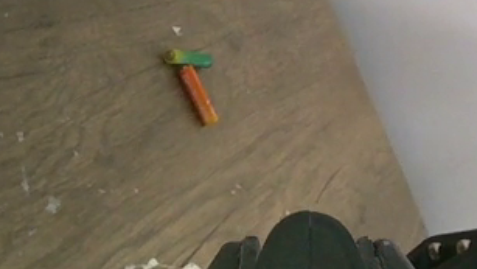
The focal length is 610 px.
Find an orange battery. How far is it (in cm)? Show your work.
Position in the image: (190, 75)
Edge pixels: (183, 65), (212, 123)
Size in the image = √((212 − 183)² + (123 − 65)²) = 65 px
Physical size ≈ 4.5 cm
Distance from the camera = focal length × physical size ÷ size in the image = 610 × 4.5 ÷ 65 = 42.2 cm
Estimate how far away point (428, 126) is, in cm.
77.0
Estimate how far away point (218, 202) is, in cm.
40.4
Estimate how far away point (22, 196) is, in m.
0.28
